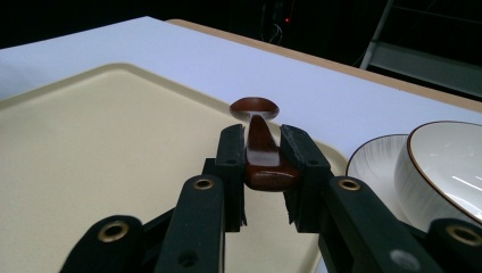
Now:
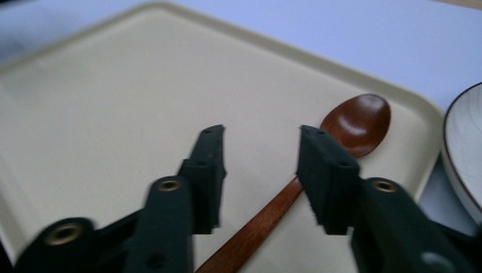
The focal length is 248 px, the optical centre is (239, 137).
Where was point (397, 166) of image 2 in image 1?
hidden
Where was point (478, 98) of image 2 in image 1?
[370, 150]
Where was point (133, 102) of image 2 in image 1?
[94, 154]
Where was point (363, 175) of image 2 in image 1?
hidden
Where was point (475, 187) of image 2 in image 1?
hidden
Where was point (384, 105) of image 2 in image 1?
hidden
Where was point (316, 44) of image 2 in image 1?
hidden
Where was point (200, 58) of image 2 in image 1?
[159, 115]
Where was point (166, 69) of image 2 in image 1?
[127, 124]
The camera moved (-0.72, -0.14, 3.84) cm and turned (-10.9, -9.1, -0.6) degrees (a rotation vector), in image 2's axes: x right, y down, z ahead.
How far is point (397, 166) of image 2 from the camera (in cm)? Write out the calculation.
Match in image 1: hidden, so can't triangulate
Depth ≈ 16.6 cm
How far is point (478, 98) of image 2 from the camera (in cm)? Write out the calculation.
Match in image 1: (370, 150)
Lens distortion: small
With the camera's turn undone = (370, 150) rotated by (10.9, 9.1, 0.6) degrees = (427, 103)
Parallax in x = 427 − 478 = -51 px
Pixels from centre = 427 − 239 = 188 px
Depth = (focal length × move right − pixels from centre × move ahead) / parallax = (248 × (-0.72) − 188 × 3.84) / (-51) = (-178.56 − 721.92) / (-51) = -900.48 / (-51) = 17.7 cm
